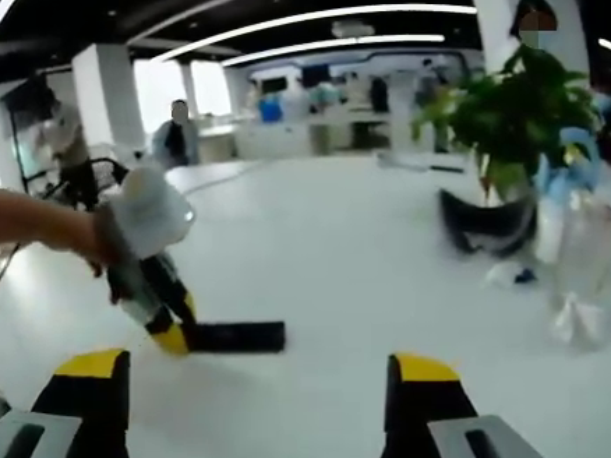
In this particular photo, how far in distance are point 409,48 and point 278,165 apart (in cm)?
548.3

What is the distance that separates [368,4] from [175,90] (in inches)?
152.33

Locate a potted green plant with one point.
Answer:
[518, 119]

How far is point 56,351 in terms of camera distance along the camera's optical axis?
0.269m

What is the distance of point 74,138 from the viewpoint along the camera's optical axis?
195.9 cm

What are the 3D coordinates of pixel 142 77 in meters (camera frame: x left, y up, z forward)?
(2.767, 2.689, 4.114)

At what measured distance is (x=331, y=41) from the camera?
4931 mm

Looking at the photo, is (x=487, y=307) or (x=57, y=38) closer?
(x=487, y=307)

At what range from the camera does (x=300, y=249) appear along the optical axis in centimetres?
49.8

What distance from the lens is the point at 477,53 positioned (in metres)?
4.554

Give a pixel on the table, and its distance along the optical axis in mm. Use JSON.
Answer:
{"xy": [364, 272], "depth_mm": 418}

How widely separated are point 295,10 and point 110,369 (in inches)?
202.77

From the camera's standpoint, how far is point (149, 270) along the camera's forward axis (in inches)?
11.50

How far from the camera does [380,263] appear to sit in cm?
43.4

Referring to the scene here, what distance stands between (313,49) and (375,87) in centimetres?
267.3

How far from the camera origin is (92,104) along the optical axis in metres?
3.268

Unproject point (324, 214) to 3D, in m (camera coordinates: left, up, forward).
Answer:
(-0.040, 0.030, 0.623)

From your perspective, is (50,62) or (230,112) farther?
(230,112)

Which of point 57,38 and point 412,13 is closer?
point 57,38
